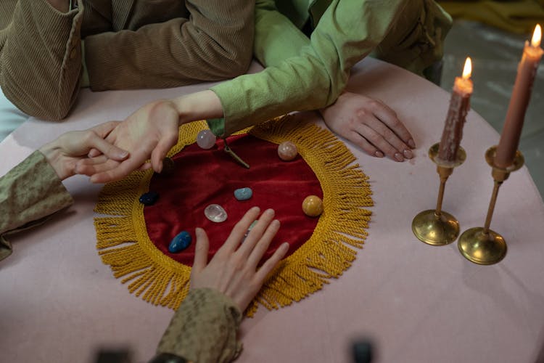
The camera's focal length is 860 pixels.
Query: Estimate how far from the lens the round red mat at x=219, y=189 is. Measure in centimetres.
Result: 135.7
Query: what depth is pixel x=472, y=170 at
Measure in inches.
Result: 53.8
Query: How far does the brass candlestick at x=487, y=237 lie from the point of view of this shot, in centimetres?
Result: 123.8
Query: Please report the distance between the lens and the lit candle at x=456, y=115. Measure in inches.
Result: 43.6
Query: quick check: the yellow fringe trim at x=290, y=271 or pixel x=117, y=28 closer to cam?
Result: yellow fringe trim at x=290, y=271
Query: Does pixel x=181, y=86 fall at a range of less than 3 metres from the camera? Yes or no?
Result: yes
